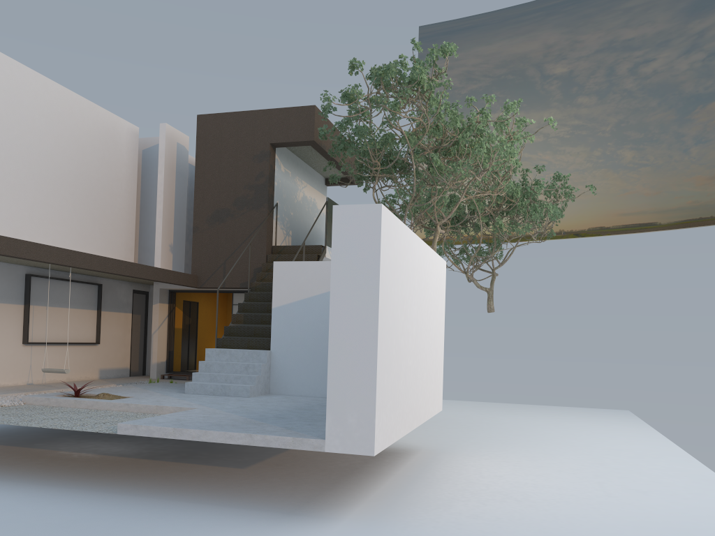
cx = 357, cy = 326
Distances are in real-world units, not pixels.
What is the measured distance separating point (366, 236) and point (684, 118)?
1784 cm

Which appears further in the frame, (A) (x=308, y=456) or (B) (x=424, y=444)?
(B) (x=424, y=444)

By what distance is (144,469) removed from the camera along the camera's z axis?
25.5 ft

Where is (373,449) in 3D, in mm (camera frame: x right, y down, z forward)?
(152, 1142, 5729)

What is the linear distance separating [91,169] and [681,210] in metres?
17.0

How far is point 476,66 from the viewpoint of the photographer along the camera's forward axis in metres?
23.7

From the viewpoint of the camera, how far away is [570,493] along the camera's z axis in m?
7.21

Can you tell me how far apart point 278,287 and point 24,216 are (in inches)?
196

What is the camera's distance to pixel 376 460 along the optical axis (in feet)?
28.9

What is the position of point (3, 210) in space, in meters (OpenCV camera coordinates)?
(-6.20, -2.03, 10.78)

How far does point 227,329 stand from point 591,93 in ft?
54.9

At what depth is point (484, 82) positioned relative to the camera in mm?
23521

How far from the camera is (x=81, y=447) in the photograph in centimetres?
914

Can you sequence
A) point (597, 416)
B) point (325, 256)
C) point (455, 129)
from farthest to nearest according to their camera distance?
point (597, 416) > point (325, 256) > point (455, 129)

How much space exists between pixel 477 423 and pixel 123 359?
8028mm

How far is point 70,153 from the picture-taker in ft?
40.3

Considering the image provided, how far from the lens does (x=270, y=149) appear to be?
42.4 ft

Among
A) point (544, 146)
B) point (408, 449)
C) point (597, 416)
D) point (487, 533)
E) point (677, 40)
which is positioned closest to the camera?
point (487, 533)

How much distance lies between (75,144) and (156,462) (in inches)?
296

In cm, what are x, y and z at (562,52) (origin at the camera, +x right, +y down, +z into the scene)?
(732, -978, 2203)

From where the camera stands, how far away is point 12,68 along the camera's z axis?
10896 mm

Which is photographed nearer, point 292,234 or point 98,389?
point 98,389

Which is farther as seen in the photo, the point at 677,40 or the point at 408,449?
the point at 677,40
